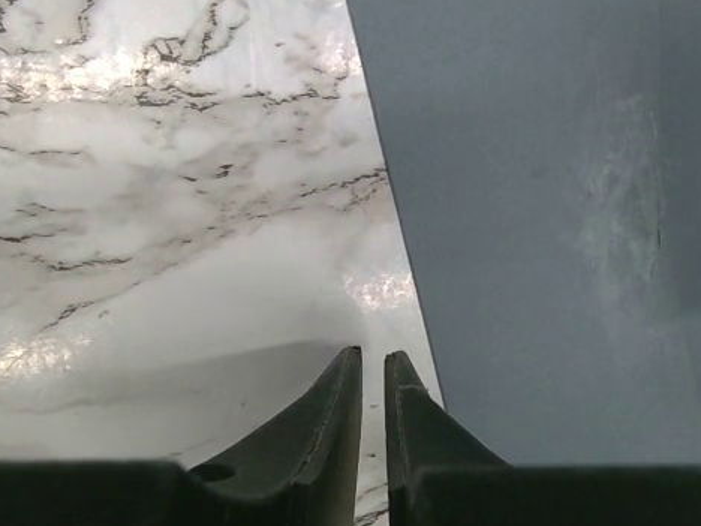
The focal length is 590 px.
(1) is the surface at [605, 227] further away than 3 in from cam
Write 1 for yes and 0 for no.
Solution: 1
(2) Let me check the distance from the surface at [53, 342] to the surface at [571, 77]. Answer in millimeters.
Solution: Somewhere around 152 mm.
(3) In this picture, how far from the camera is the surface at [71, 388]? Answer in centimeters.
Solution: About 15 cm from the camera.
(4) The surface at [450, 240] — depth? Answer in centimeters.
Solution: The surface at [450, 240] sits about 16 cm away.
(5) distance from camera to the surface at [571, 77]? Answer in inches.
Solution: Somewhere near 6 in.
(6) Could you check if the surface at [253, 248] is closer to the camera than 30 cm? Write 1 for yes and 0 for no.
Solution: 1
